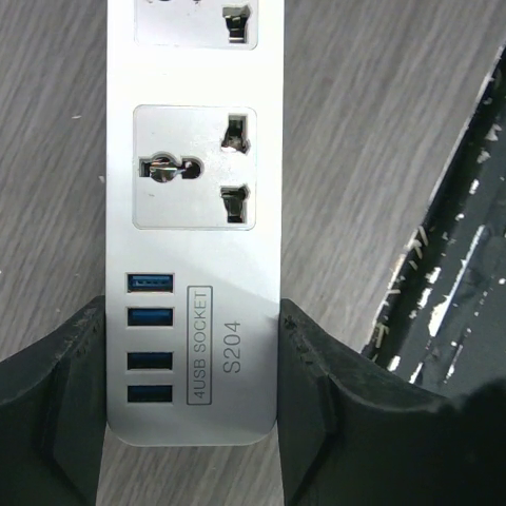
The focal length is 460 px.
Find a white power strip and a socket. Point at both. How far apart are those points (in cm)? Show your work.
White power strip: at (193, 220), depth ≈ 12.4 cm
Socket: at (183, 23), depth ≈ 12.1 cm
Gap across the image ≈ 5.3 cm
Depth gap = 12.4 - 12.1 = 0.3 cm
Total distance = √(gap across the image² + depth gap²) = √(5.3² + 0.3²) = 5.3 cm
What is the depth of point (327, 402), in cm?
8.3
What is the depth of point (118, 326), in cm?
12.5
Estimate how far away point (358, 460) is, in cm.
6.7
